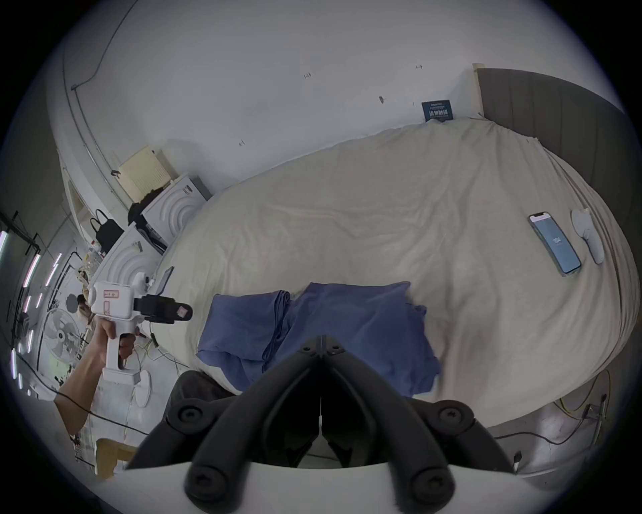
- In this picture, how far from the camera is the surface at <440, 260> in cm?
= 26.7
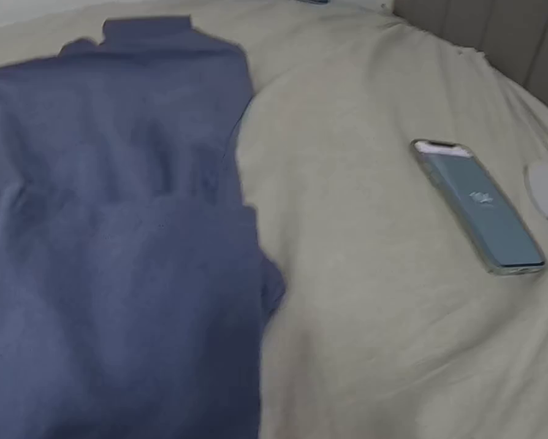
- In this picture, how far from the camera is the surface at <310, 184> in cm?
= 19.9
